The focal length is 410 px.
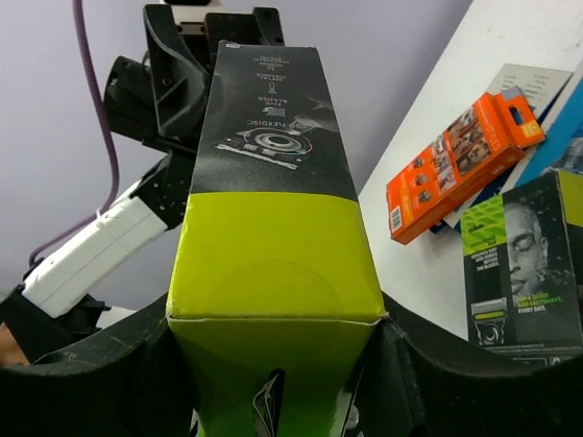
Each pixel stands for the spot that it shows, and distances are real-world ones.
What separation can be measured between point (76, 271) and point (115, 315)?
9.7cm

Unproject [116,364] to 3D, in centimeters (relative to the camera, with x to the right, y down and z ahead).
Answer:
(-3.0, 2.5, 6.8)

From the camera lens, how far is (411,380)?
2.91 inches

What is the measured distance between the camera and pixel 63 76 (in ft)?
2.167

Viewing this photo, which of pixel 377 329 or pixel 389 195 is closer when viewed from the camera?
pixel 377 329

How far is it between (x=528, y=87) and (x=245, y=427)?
1.527 feet

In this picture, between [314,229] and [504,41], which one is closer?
[314,229]

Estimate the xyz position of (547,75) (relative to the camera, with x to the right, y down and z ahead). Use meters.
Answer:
(0.263, -0.147, 0.429)

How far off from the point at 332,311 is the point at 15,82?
29.92 inches

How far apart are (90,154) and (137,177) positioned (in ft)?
0.286

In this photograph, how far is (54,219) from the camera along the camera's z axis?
726 mm

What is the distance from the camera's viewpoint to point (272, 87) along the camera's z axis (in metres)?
0.187

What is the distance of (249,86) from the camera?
0.609ft

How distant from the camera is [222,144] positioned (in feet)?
0.478

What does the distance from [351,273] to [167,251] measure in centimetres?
77.9

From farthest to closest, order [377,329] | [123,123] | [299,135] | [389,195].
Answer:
[389,195]
[123,123]
[299,135]
[377,329]

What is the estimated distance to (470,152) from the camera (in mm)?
444

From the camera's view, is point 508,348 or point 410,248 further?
point 410,248

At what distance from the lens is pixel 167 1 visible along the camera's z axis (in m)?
0.340

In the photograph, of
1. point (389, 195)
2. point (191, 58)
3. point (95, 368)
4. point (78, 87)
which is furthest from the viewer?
point (78, 87)

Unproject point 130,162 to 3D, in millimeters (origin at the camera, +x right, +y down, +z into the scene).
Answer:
(-289, -101, 731)

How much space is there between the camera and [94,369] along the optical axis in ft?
0.200

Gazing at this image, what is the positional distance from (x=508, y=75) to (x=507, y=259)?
0.272 m
